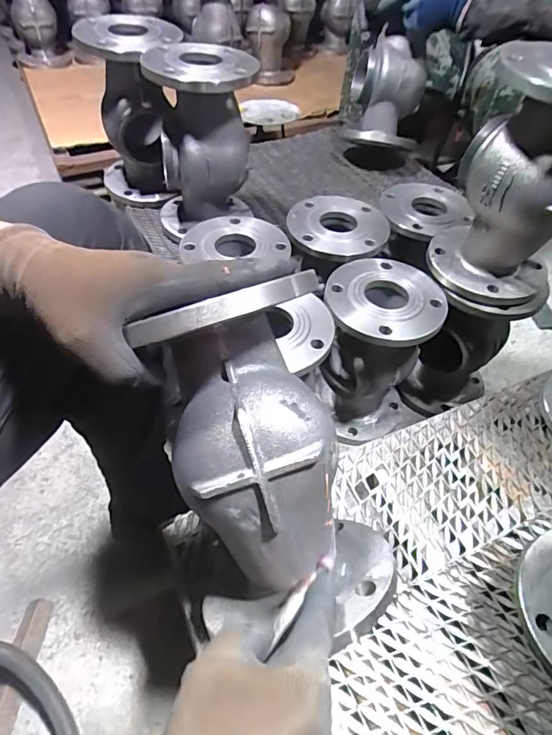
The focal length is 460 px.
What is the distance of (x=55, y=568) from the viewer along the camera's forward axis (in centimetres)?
66.9

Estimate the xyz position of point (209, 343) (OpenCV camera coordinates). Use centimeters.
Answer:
(-5.0, -1.8, 35.0)

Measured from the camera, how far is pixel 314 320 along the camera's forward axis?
648mm

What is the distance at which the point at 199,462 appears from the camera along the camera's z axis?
0.330 metres

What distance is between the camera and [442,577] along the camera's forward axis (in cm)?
50.1

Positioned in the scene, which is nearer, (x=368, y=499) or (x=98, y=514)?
(x=368, y=499)

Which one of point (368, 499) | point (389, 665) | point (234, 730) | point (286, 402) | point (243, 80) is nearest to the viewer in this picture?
point (234, 730)

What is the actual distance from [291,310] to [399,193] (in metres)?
0.416

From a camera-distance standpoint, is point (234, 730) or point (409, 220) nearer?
point (234, 730)

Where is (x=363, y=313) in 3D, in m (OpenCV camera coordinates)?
(0.128, -0.079, 0.667)

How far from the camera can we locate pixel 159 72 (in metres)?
0.663

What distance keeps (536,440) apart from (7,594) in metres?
0.768

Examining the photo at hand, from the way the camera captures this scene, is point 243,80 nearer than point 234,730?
No

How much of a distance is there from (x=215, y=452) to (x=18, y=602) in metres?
0.523

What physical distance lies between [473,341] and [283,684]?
634 millimetres

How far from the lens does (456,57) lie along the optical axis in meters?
1.242

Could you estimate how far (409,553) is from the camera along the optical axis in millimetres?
517

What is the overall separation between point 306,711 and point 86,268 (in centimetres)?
28.9

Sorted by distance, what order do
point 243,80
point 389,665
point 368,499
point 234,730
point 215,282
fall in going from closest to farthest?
point 234,730 → point 215,282 → point 389,665 → point 368,499 → point 243,80

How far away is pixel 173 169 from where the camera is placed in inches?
30.77

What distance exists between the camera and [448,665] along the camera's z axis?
1.473 ft

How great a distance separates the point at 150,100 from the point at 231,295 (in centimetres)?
68.1

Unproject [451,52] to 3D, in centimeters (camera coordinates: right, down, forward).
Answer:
(47.6, -85.3, 124.0)
